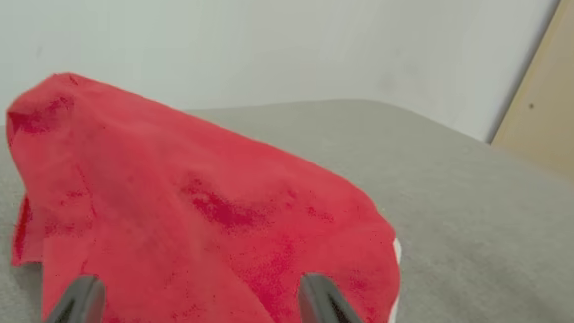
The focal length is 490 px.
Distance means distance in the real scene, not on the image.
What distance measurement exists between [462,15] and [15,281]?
1.20m

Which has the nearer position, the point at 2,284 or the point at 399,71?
the point at 2,284

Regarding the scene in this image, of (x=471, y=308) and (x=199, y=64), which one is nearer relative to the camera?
(x=471, y=308)

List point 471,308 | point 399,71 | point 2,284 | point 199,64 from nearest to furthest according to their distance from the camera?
1. point 2,284
2. point 471,308
3. point 199,64
4. point 399,71

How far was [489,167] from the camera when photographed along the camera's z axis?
0.53 m

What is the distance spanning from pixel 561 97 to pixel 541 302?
1.32m

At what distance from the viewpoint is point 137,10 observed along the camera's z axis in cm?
68.4

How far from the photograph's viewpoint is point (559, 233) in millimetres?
421

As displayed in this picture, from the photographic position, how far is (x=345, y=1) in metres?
0.96

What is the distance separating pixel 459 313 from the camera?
28.3cm

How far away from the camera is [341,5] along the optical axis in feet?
3.13

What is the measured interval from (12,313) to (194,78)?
0.65 metres

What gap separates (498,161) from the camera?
0.56 meters

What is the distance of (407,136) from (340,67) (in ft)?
1.61

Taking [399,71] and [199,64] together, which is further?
[399,71]

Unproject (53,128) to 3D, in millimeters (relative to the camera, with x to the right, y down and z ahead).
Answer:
(-98, -15, 195)

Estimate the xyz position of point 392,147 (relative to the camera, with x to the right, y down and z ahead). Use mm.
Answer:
(100, -13, 518)

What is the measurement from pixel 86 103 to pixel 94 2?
507 mm

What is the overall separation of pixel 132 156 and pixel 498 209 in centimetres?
34.1

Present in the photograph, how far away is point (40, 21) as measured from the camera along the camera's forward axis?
0.60 meters

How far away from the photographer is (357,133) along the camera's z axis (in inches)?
20.95

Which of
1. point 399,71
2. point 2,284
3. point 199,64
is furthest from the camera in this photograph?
point 399,71

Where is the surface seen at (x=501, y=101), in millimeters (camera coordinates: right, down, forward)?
(596, -165, 1562)
